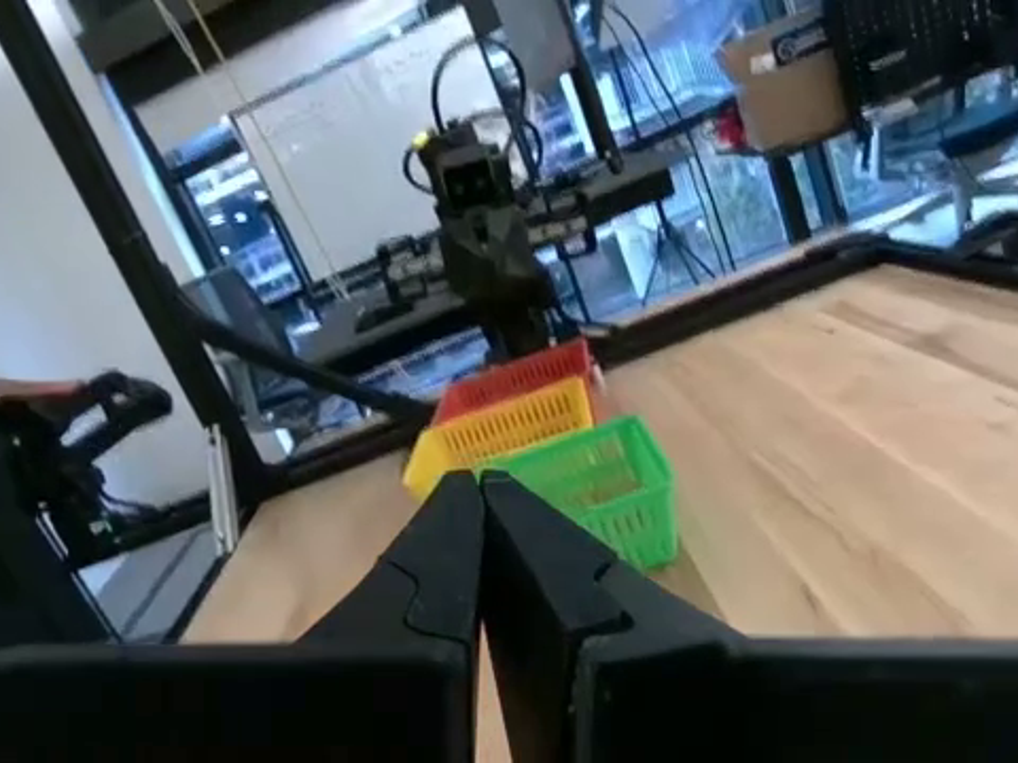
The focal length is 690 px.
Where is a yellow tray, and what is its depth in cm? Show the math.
Position in the image: (514, 424)
Edge pixels: (406, 472), (588, 393)
Span in the image = sqrt((588 - 406)^2 + (472 - 393)^2) = 198 px
Real span ≈ 17.2 cm
Depth = focal length * real span / span in the image = 690 * 17.2 / 198 = 59.9 cm
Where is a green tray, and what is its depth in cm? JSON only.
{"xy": [599, 469], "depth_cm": 48.7}
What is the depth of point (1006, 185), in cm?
281.3
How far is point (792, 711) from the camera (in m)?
0.035
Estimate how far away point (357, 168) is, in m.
3.268
